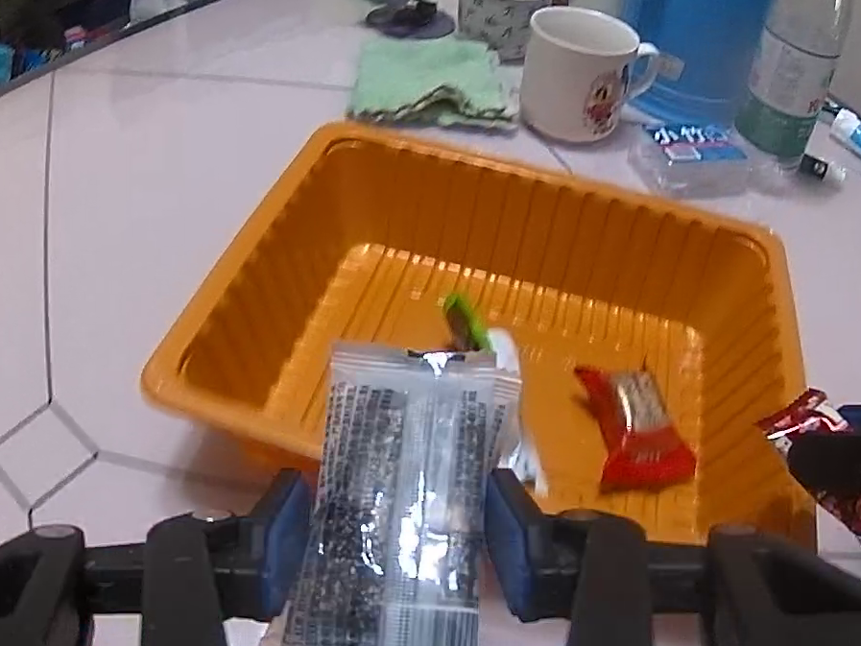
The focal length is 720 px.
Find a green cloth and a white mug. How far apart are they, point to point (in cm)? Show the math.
Green cloth: pixel (428, 82), depth ≈ 53.5 cm
White mug: pixel (586, 86), depth ≈ 48.5 cm
Difference in the image plane ≈ 11.3 cm
Depth difference = 53.5 − 48.5 = 5.0 cm
Total distance = √(difference in the image plane² + depth difference²) = √(11.3² + 5.0²) = 12.4 cm
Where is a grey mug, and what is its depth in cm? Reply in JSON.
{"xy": [505, 5], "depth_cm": 57.3}
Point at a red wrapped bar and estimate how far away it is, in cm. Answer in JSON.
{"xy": [633, 437], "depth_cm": 31.0}
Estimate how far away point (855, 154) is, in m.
0.581
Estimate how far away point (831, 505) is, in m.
0.191
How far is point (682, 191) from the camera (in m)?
0.494
